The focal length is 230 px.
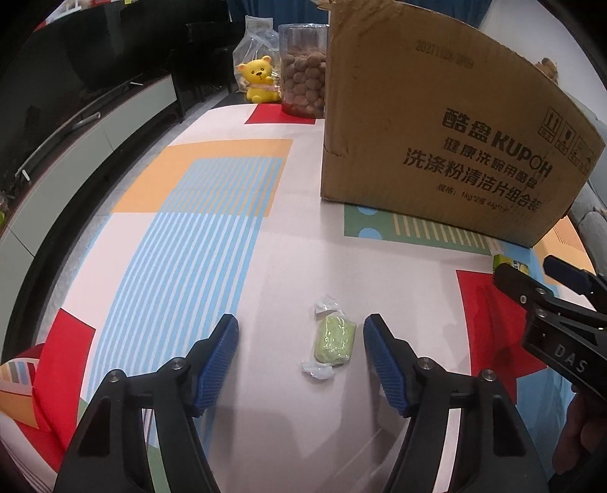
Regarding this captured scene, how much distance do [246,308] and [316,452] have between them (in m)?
0.09

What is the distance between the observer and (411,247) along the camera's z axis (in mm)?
155

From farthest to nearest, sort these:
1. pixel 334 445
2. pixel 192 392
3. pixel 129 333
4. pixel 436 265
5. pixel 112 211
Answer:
pixel 112 211, pixel 436 265, pixel 129 333, pixel 334 445, pixel 192 392

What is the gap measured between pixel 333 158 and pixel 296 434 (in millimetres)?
162

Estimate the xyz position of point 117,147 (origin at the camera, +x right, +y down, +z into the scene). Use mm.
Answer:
(-928, -557, 806)

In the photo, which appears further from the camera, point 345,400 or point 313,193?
point 313,193

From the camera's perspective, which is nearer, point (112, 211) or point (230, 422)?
point (230, 422)

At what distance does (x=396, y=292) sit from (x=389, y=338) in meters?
0.05

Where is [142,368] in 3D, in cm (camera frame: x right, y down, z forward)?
(-9.5, 6.6, 10.4)

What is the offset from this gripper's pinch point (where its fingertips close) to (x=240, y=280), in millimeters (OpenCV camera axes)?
(-37, -21, 10)

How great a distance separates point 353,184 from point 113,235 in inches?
8.37

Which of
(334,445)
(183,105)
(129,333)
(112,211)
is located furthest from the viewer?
(183,105)

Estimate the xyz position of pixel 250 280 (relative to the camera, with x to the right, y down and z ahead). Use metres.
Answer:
(-0.031, 0.014, 0.140)

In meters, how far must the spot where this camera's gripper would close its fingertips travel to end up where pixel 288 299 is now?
0.01

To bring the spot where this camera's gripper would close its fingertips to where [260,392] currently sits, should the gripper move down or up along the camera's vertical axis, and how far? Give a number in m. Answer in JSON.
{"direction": "down", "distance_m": 0.033}

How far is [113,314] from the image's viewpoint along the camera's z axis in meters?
0.12

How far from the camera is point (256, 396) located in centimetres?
10.2

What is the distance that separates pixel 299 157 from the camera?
0.715ft

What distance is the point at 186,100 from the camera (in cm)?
140.5

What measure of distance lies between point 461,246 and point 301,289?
0.13 meters

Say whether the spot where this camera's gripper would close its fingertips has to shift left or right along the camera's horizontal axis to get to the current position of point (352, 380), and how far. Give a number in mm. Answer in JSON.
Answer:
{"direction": "right", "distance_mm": 27}

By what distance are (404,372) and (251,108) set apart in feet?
1.26

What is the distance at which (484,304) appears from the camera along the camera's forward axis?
12.7cm

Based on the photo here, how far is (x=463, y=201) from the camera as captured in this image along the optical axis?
0.14 meters

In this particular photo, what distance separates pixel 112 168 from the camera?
2.846 ft

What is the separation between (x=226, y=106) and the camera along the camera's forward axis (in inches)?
12.80
